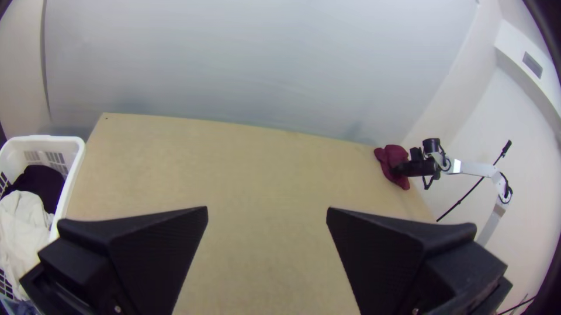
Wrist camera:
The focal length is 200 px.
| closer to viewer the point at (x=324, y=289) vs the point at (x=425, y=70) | The point at (x=324, y=289) |
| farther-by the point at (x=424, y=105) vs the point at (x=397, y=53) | 10.8 inches |
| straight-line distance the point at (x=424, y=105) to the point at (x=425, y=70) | 10.8 inches |
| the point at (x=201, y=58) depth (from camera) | 20.7 inches |
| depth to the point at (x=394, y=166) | 26.9 inches |
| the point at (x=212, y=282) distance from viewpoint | 10.6 inches |
